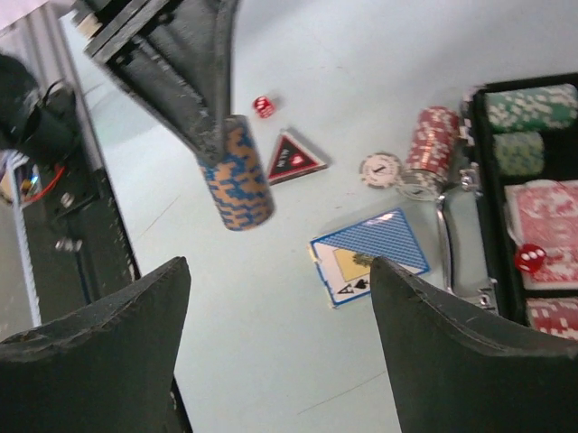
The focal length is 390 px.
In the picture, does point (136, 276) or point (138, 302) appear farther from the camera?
point (136, 276)

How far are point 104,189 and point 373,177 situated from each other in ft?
1.046

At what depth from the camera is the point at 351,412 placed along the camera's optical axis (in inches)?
12.90

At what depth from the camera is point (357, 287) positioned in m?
0.342

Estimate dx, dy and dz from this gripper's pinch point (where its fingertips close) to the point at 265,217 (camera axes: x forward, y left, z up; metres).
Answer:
(0.115, 0.011, 0.017)

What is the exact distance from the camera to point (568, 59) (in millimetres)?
397

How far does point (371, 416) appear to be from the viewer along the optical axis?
0.324 m

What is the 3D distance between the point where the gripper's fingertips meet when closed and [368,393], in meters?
0.236

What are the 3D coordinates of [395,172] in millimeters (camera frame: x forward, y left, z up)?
(392, -106, 44)

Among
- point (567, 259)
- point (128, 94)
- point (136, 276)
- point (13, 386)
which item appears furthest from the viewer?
point (136, 276)

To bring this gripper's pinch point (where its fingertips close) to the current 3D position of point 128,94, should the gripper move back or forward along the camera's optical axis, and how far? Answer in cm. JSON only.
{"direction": "forward", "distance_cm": 4.5}

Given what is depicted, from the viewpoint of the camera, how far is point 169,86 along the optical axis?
0.204 m

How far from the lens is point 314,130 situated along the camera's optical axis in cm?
43.3

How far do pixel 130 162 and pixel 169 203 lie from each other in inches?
3.38

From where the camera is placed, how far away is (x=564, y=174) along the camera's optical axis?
33.5 centimetres

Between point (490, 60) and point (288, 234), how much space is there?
0.284m

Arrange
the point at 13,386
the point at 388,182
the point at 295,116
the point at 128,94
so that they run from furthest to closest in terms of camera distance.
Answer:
the point at 295,116
the point at 388,182
the point at 128,94
the point at 13,386

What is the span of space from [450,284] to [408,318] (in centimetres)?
26.1

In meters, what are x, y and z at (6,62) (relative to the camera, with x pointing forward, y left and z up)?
(0.390, 0.292, 0.159)

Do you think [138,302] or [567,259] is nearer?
[138,302]

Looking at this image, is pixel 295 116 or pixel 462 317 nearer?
pixel 462 317

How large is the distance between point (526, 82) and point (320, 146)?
201 mm

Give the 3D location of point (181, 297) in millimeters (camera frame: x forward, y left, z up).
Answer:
(136, 38, -29)

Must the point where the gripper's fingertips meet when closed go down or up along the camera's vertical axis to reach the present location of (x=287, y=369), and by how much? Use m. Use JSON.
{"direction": "down", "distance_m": 0.121}

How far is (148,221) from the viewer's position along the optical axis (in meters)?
0.440

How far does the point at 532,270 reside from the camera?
0.997 ft

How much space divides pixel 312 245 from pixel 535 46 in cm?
31.7
